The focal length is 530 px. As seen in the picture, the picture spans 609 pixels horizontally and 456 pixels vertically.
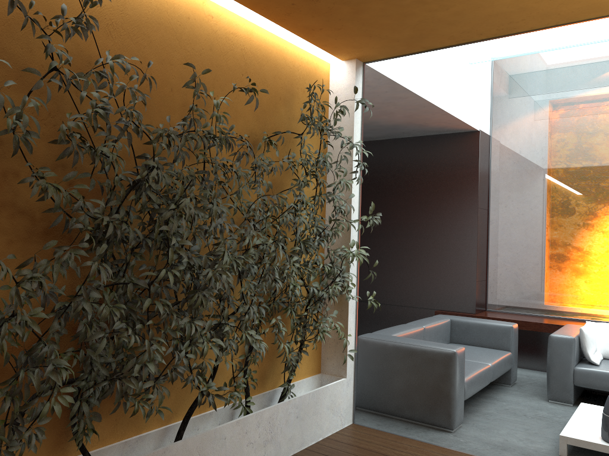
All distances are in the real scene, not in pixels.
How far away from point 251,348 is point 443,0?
257 centimetres

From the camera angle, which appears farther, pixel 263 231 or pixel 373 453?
pixel 373 453

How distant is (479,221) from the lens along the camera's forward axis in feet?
22.7

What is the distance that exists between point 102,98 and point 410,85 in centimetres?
343

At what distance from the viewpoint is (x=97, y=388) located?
2.51m

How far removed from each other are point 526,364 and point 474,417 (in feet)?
7.32

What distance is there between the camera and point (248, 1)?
131 inches

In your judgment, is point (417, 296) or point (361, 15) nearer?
point (361, 15)

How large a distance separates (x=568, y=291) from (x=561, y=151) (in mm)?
1778

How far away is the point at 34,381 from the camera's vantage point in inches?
77.2

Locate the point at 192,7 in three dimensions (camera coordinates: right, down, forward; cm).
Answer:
(-68, -134, 320)

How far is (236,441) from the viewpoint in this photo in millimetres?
3199

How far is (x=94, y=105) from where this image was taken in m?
2.43

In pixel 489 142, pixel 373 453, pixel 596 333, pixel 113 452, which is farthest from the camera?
pixel 489 142

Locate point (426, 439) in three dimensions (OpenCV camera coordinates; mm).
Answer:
(939, 1630, 4054)

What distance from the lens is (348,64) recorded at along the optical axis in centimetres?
434

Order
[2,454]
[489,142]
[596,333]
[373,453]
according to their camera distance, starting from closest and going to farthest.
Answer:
[2,454] < [373,453] < [596,333] < [489,142]

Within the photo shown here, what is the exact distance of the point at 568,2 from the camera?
319 centimetres

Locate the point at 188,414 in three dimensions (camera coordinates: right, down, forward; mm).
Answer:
(-667, 1075, 3042)

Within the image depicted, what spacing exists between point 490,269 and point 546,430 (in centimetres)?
312

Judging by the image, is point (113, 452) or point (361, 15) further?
point (361, 15)

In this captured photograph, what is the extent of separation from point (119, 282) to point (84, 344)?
555 millimetres

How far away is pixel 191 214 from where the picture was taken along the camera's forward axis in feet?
8.85
